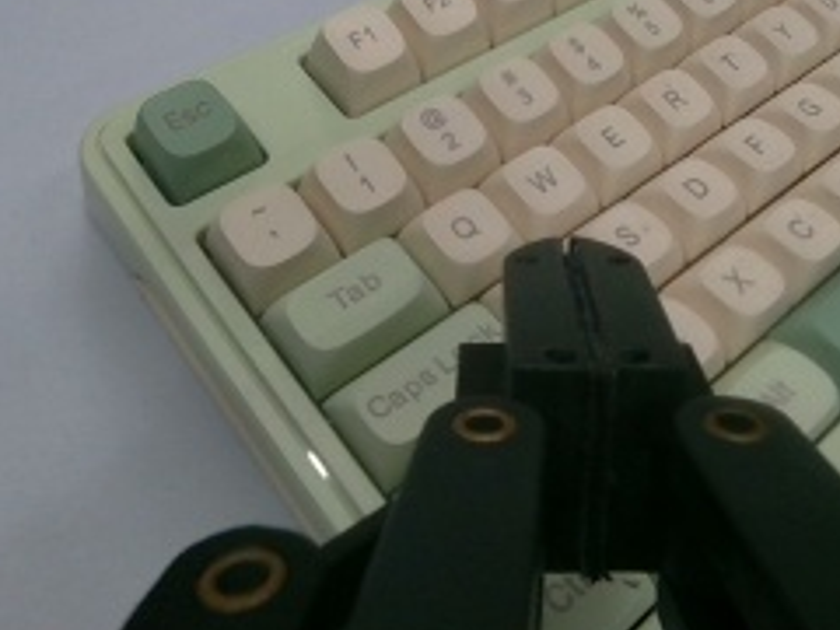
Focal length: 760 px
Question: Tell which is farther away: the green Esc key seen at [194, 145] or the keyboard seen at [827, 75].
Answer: the keyboard

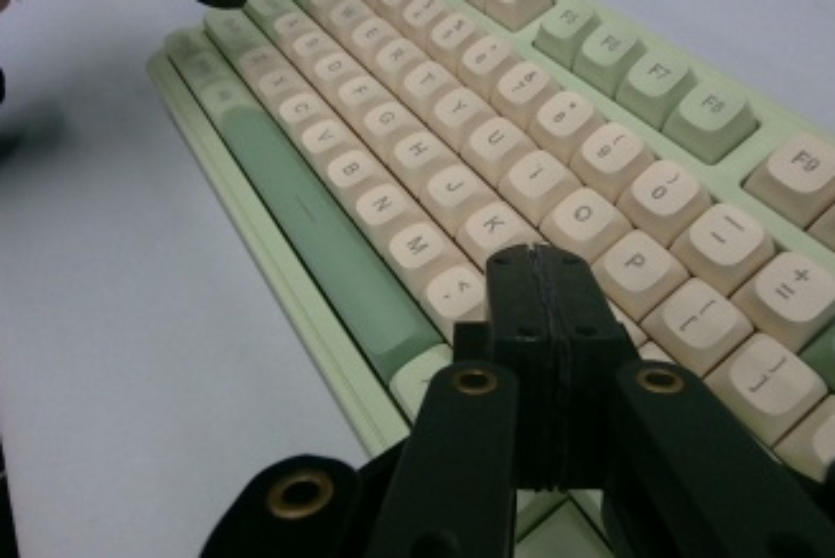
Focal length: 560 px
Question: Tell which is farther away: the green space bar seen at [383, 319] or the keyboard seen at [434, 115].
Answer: the keyboard

